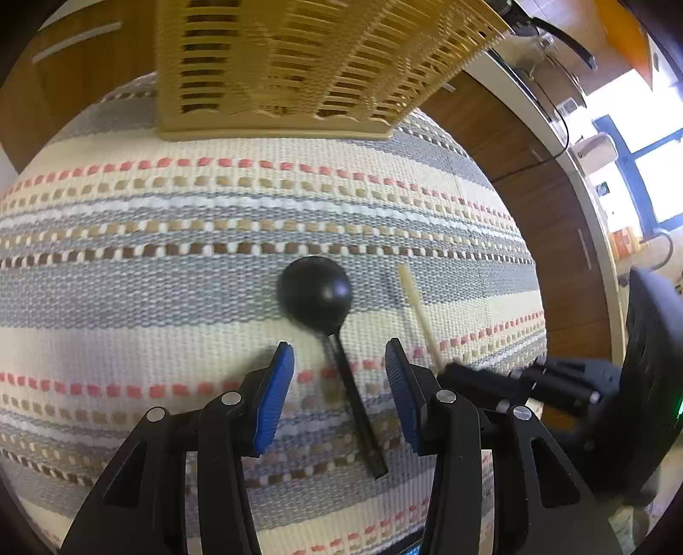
Tell me the distance from the viewpoint to point (x=546, y=271). Answer in cm.
Answer:
Measured from the camera, point (x=546, y=271) is 76.9 cm away.
What's the as-the-crow-flies distance from point (x=249, y=426) to point (x=365, y=216)? Answer in cm.
Answer:
The estimated distance from point (x=365, y=216) to point (x=249, y=426) is 12.9 cm.
nearer the camera? point (x=365, y=216) or point (x=288, y=286)
Answer:
Between point (x=365, y=216) and point (x=288, y=286), the one closer to the camera is point (x=288, y=286).
Need the closer of point (x=454, y=128) and point (x=223, y=338) to the camera.
Answer:
From the camera's viewpoint, the closer of point (x=454, y=128) and point (x=223, y=338) is point (x=223, y=338).
Which is further off, point (x=249, y=426) or point (x=233, y=300)?
Answer:
Out of point (x=249, y=426) and point (x=233, y=300), the one further from the camera is point (x=233, y=300).
What is the direct line distance between point (x=454, y=128) and point (x=223, y=338)? Answer in cm.
Answer:
Between point (x=454, y=128) and point (x=223, y=338), the distance is 52.4 cm.
